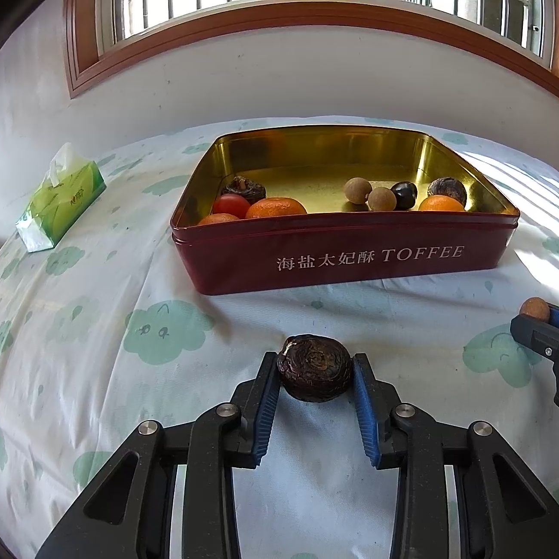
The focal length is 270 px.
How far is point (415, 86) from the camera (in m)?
0.458
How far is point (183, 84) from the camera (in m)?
0.441
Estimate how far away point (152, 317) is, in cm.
14.6
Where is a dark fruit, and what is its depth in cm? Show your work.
Pixel: (314, 365)
Endpoints: (277, 368), (351, 368)
Apparent size = 351 − 277 = 74 px
True size ≈ 3.2 cm
Depth = focal length × true size / apparent size = 270 × 3.2 / 74 = 11.7 cm
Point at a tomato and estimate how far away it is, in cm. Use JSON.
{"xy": [232, 204], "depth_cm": 17.7}
